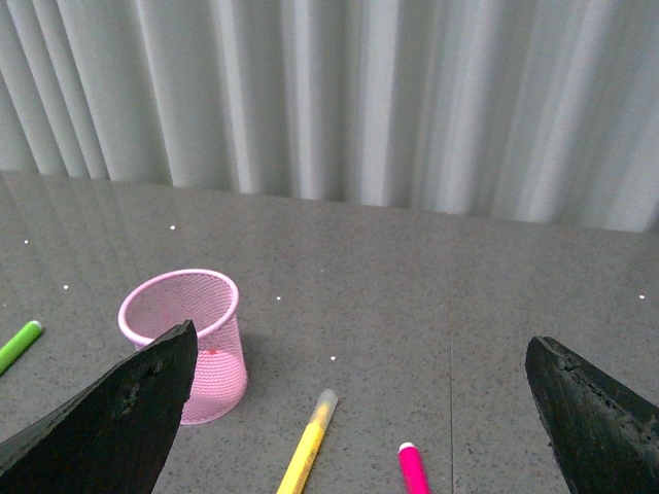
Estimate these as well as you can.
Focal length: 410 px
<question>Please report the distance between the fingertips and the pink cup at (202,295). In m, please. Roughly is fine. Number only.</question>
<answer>0.28</answer>
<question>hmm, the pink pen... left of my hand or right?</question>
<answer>right</answer>
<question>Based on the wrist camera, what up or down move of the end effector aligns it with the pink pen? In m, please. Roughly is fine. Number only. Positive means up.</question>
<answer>-0.21</answer>
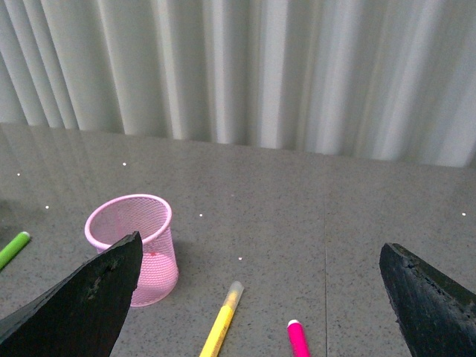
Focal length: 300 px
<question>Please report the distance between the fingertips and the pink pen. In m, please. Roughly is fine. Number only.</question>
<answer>0.24</answer>
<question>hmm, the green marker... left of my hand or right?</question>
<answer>left</answer>
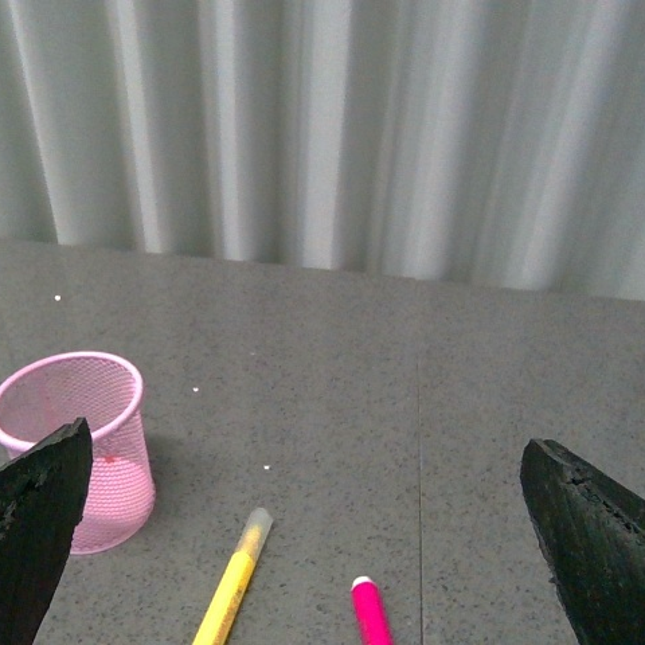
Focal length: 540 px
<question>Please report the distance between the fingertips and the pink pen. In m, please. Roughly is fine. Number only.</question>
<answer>0.24</answer>
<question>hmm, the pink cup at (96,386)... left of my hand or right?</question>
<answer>left</answer>
